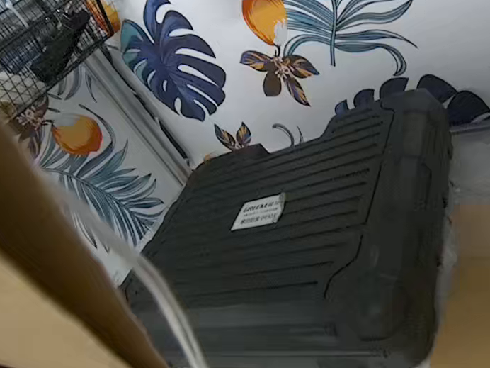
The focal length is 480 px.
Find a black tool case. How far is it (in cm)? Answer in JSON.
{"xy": [311, 291], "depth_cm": 37.2}
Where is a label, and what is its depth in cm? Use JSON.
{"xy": [258, 214], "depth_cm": 50.7}
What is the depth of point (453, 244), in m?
0.426
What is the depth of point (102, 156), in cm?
86.1
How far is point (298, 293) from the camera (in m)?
0.380
